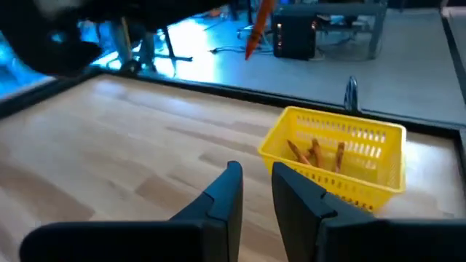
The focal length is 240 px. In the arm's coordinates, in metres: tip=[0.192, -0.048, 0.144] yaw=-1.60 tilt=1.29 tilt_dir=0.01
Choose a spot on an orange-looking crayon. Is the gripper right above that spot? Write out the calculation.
Orange-looking crayon: at (261, 21)
Going straight down, the gripper lands: below the image
Gap right in the image ≈ 0.010 m
Gap up in the image ≈ 0.084 m
Image right, in the arm's axes = (cos(yaw), sin(yaw)) = (cos(-1.60), sin(-1.60)) = (-0.029, -1.000)
Image up, in the arm's axes = (-sin(yaw), cos(yaw)) = (1.000, -0.029)
Move = gap right × image right + gap up × image up = 0.010 × (-0.029, -1.000) + 0.084 × (1.000, -0.029) = (0.084, -0.012) m
Goal = tip + move = (0.192, -0.048) + (0.084, -0.012) = (0.276, -0.060) m
Length of the move = √(0.084² + (-0.012)²) = 0.085 m
Lined up (within 0.02 m)? 0.085 ≥ 0.02, so no
